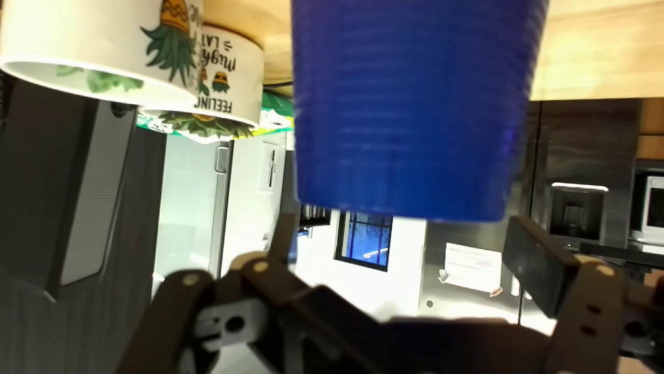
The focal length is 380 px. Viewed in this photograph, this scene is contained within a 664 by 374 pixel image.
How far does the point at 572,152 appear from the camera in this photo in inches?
88.84

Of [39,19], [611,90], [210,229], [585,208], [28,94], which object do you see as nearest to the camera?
[39,19]

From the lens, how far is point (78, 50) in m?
0.140

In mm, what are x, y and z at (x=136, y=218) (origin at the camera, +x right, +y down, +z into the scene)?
(-406, 66, 791)

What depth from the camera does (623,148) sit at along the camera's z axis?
2.104 metres

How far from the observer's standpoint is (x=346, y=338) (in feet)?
0.260

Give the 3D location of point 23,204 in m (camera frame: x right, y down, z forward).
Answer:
(-0.180, 0.010, 0.223)

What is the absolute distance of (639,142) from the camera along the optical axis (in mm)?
1715

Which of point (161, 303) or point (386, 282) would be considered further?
point (386, 282)

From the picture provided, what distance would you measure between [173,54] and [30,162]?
131 millimetres

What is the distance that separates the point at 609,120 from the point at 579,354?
104.91 inches

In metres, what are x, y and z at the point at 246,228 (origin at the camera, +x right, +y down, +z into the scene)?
(-1.083, 0.514, 4.781)

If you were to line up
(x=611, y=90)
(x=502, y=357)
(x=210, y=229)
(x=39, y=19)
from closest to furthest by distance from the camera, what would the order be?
1. (x=502, y=357)
2. (x=39, y=19)
3. (x=611, y=90)
4. (x=210, y=229)

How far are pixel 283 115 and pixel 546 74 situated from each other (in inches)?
9.58

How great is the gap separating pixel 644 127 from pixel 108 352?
7.049 feet

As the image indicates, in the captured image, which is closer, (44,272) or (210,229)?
(44,272)

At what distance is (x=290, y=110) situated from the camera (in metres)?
0.415

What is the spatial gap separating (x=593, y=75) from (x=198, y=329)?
0.944ft

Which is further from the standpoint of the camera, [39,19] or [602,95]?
[602,95]

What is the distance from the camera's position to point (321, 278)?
15.182 ft

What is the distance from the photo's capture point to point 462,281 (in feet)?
8.708

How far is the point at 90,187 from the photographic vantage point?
23.7 cm

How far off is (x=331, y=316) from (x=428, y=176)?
0.044 m
